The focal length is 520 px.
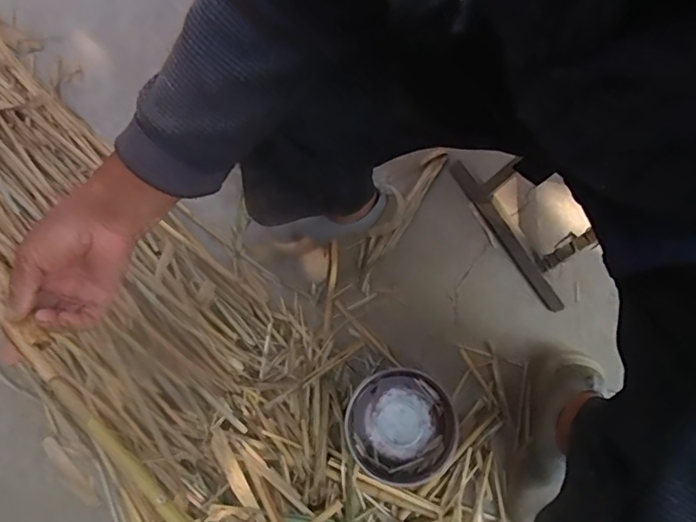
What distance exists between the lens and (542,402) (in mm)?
786

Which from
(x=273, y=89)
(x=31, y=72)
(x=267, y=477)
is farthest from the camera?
(x=31, y=72)

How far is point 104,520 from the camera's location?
2.594 feet

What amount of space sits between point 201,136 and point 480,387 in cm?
62.3

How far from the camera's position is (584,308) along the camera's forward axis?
87.7 cm

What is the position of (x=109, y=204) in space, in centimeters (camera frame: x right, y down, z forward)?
(-19.3, -4.6, 42.1)

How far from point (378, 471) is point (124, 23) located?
985mm

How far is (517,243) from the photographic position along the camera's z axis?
87.2 cm

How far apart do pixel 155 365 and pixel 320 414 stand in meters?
0.256

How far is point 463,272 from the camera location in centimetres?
87.9

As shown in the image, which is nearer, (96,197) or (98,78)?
(96,197)

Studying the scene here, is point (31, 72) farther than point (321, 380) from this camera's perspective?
Yes

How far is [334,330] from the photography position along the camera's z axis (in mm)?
846

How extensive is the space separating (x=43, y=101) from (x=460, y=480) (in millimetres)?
945

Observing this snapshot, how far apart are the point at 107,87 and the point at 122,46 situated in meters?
0.098

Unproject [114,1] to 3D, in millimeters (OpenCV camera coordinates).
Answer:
(-479, -534, 1069)

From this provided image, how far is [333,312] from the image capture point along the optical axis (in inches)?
33.63

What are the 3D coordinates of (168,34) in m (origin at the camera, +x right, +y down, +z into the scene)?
(-0.367, -0.465, 1.068)

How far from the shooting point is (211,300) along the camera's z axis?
0.814 m

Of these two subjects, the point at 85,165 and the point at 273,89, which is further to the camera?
the point at 85,165

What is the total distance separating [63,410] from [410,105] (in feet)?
2.363

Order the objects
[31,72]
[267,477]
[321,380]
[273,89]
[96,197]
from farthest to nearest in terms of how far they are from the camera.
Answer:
1. [31,72]
2. [321,380]
3. [267,477]
4. [96,197]
5. [273,89]

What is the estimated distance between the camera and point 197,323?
2.466 ft
